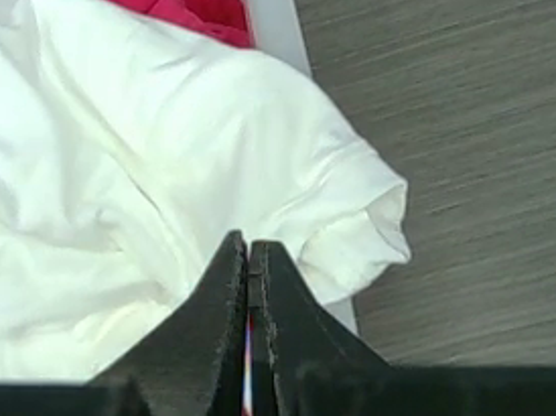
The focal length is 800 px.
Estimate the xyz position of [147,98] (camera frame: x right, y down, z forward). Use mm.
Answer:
(-45, -38, 273)

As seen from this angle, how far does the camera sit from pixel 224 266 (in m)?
0.13

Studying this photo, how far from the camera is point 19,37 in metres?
0.28

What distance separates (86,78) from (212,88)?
0.161 feet

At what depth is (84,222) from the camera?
255 millimetres

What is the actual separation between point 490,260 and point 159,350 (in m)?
0.28

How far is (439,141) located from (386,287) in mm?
72

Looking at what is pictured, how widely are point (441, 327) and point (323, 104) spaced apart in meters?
0.13

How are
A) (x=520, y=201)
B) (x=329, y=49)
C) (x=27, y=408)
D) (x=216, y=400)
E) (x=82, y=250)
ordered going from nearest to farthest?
1. (x=27, y=408)
2. (x=216, y=400)
3. (x=82, y=250)
4. (x=520, y=201)
5. (x=329, y=49)

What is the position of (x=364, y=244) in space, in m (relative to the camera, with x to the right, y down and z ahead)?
(0.027, 0.011, 0.250)

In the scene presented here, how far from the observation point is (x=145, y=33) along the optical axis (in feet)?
0.93

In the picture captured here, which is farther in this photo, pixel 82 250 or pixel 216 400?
pixel 82 250

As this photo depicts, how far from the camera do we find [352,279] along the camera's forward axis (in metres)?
0.25

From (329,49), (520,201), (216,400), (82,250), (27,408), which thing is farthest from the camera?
(329,49)

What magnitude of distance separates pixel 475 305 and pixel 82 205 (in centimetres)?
17.9

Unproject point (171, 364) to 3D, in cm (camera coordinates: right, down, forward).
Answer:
(-1.2, 1.7, 8.9)

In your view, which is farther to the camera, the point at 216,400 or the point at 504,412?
the point at 216,400

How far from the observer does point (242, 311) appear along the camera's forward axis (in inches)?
4.31

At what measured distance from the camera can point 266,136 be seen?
25.9cm

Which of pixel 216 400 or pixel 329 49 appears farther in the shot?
pixel 329 49

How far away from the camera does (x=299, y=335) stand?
0.10 metres

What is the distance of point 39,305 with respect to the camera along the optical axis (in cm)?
26.7
